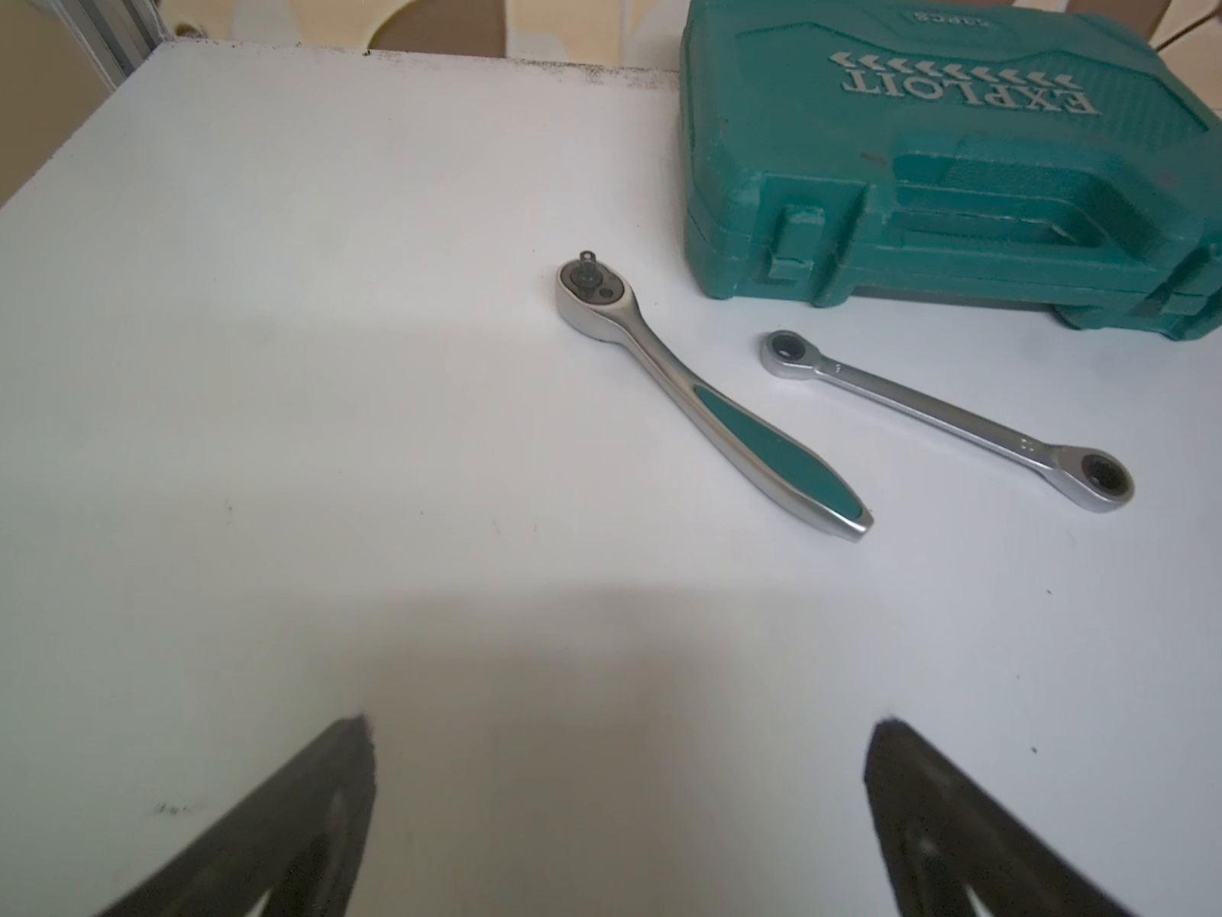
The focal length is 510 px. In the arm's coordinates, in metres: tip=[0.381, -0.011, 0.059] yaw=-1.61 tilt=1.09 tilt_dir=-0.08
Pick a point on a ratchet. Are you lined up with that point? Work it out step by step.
Ratchet: pixel (707, 398)
Going straight down, the gripper lands at: (606, 777)
Offset right in the image: about 0.036 m
Offset up in the image: about 0.115 m
Image right, in the arm's axes = (cos(yaw), sin(yaw)) = (cos(-1.61), sin(-1.61)) = (-0.039, -0.999)
Image up, in the arm's axes = (-sin(yaw), cos(yaw)) = (0.999, -0.039)
Move = offset right * image right + offset up * image up = 0.036 * (-0.039, -0.999) + 0.115 * (0.999, -0.039) = (0.113, -0.040) m
New position = tip + move = (0.381, -0.011) + (0.113, -0.040) = (0.494, -0.051) m
Length of the move = sqrt(0.113^2 + (-0.040)^2) = 0.120 m
Lined up (within 0.02 m)? 0.120 >= 0.02, so no
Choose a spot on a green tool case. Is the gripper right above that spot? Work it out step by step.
Green tool case: pixel (986, 160)
Going straight down, the gripper lands at: (606, 777)
Offset right in the image: about 0.151 m
Offset up in the image: about 0.202 m
Image right, in the arm's axes = (cos(yaw), sin(yaw)) = (cos(-1.61), sin(-1.61)) = (-0.039, -0.999)
Image up, in the arm's axes = (-sin(yaw), cos(yaw)) = (0.999, -0.039)
Move = offset right * image right + offset up * image up = 0.151 * (-0.039, -0.999) + 0.202 * (0.999, -0.039) = (0.196, -0.159) m
New position = tip + move = (0.381, -0.011) + (0.196, -0.159) = (0.577, -0.170) m
Length of the move = sqrt(0.196^2 + (-0.159)^2) = 0.252 m
Lined up (within 0.02 m)? 0.252 >= 0.02, so no
